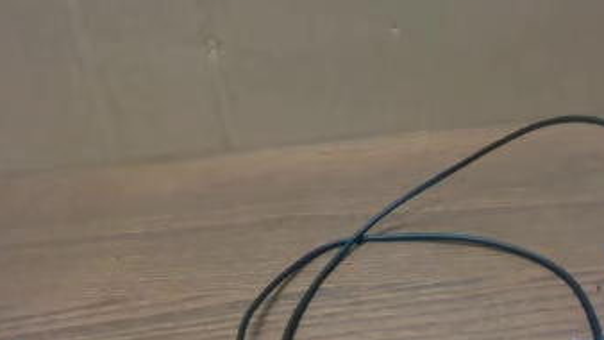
* **distance camera to point (399, 312) (cm):** 37.8
* **point (234, 321) compared to point (354, 201), nearer:** point (234, 321)
* **point (292, 276) range from camera (cm):** 43.0
* **point (136, 263) z distance from camera (cm):** 47.9
